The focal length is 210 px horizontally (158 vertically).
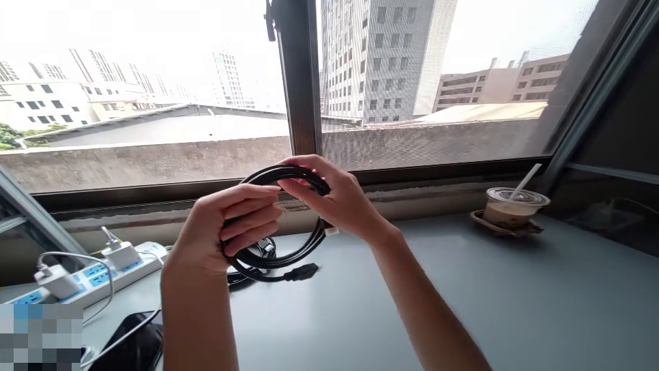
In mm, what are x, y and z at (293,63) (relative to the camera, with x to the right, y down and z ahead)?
(-67, -290, 391)

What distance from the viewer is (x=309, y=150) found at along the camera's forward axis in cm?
48.3

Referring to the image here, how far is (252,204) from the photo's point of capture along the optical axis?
157mm

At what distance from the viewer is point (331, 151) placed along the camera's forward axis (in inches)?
76.28

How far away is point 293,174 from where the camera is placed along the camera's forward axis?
219 mm

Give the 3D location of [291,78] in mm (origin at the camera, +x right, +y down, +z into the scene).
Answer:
(-72, -263, 400)

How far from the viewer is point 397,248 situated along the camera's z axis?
0.20 meters

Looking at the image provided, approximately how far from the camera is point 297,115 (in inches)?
17.21

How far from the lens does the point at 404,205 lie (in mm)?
604

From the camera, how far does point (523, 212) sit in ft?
1.57

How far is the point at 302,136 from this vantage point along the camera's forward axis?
0.46m

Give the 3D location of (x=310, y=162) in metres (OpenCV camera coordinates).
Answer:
(-0.019, -0.030, 0.212)
